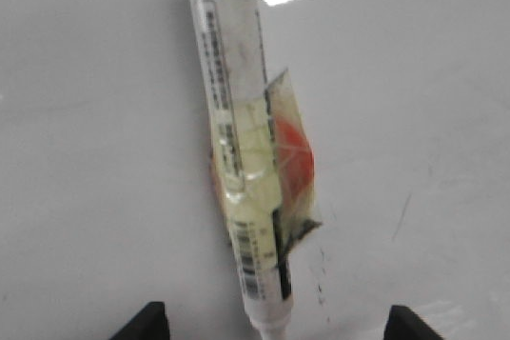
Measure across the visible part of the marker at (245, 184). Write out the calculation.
Actual span ≈ 1.5 cm
Edges: (219, 188), (279, 179)
Span in pixels = √((279 - 219)² + (188 - 179)²) = 61 px
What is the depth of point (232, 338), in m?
0.158
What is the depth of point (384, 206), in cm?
14.9
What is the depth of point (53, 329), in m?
0.150
